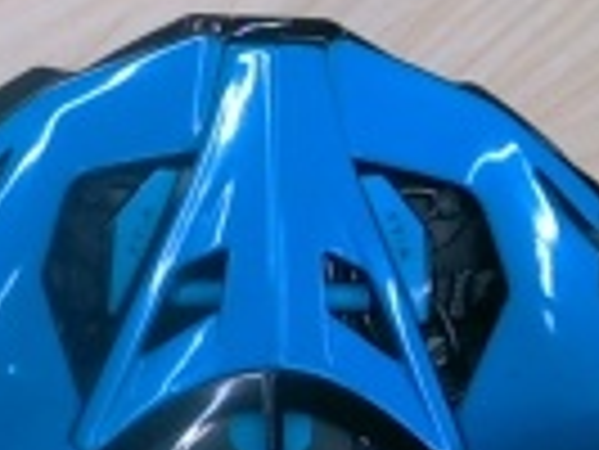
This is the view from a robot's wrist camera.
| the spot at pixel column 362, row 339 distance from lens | 73 millimeters |
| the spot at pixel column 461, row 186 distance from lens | 79 millimeters |
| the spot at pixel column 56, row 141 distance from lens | 74 millimeters |
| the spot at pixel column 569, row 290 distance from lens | 77 millimeters |
